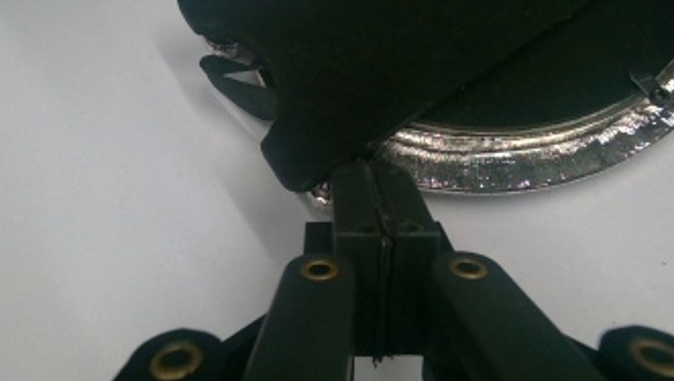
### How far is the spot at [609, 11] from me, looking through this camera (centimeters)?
13.4 centimeters

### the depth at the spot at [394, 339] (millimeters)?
77 millimeters

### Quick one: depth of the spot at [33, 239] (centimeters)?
10.3 centimeters

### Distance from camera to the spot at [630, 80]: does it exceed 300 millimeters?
no

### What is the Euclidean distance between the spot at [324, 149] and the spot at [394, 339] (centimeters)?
3.9 centimeters

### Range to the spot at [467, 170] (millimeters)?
111 millimeters

